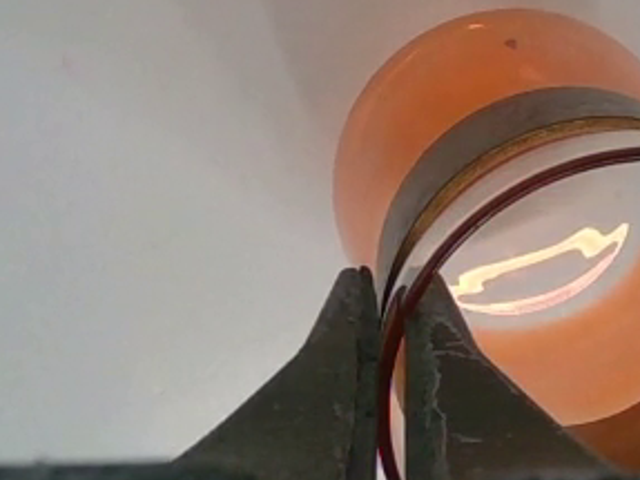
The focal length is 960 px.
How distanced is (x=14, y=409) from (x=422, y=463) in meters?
0.240

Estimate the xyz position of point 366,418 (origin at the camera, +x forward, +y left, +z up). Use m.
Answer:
(0.092, -0.005, -0.017)

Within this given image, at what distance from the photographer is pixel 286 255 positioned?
28.5 cm

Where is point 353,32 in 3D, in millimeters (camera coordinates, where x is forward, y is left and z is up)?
(268, -10, 59)

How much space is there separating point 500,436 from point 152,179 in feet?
0.678

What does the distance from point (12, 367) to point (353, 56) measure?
0.443 ft

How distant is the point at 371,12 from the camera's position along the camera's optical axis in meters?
0.266

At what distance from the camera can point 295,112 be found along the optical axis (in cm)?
27.3

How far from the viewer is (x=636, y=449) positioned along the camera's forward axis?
0.164 meters

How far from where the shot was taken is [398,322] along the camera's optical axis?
12.1 centimetres

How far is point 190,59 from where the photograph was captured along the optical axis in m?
0.269

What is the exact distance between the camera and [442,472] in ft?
0.249

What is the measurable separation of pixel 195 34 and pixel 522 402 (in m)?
0.196

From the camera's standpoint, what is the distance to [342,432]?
87 mm

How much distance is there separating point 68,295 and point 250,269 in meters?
0.053

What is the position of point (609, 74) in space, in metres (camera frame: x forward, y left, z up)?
(0.255, -0.080, 0.045)

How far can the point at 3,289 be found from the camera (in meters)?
0.285

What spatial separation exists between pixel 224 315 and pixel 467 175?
146 mm
